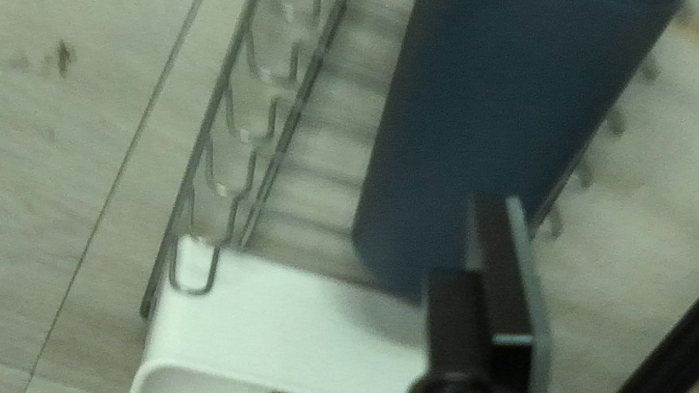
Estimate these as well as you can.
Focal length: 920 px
1. which of pixel (x=182, y=154) and the blue cup at (x=514, y=85) does the camera see from farther away
Pixel (x=182, y=154).
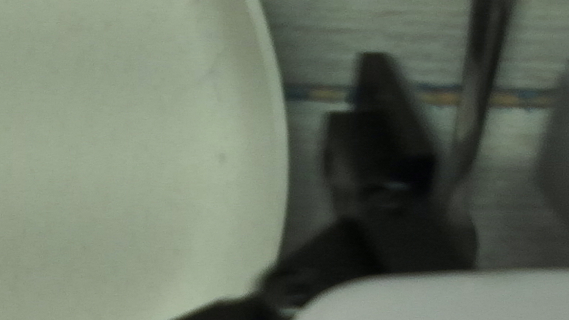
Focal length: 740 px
2. which of pixel (x=320, y=218) and pixel (x=197, y=137) does the camera see from farther away
Pixel (x=320, y=218).
